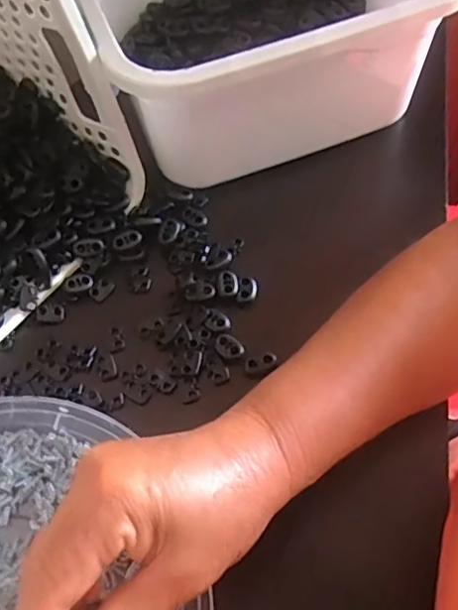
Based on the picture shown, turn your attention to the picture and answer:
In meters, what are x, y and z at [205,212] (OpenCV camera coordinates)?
(-0.018, -0.071, 0.449)

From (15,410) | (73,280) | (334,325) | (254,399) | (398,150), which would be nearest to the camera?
(254,399)

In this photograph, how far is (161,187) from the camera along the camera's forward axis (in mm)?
446

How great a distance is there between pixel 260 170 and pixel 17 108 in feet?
0.605

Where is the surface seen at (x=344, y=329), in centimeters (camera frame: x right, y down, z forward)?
(6.3, 1.4, 31.8)

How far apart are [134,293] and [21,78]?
0.180 m

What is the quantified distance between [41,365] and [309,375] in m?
0.191

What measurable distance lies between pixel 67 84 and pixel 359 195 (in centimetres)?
22.9

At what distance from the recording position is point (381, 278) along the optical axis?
0.341 m

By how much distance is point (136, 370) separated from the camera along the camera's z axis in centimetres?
38.4

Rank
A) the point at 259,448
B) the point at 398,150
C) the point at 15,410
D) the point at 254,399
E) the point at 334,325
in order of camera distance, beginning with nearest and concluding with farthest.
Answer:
the point at 259,448, the point at 254,399, the point at 334,325, the point at 15,410, the point at 398,150

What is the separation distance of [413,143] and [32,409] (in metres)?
0.356

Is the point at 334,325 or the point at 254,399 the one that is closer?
the point at 254,399

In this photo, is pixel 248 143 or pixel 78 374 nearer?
pixel 78 374

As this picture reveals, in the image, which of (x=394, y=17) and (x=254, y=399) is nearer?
(x=254, y=399)

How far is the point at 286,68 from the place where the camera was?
1.168 feet

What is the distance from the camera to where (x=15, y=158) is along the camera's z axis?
1.324 ft

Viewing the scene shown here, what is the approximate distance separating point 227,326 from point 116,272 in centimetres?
9.4

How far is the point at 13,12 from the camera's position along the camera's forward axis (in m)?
0.369

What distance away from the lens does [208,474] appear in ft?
0.794

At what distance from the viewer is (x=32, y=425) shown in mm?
357

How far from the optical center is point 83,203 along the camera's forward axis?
0.424 meters

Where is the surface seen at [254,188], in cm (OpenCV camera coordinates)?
(1.9, -9.0, 45.0)
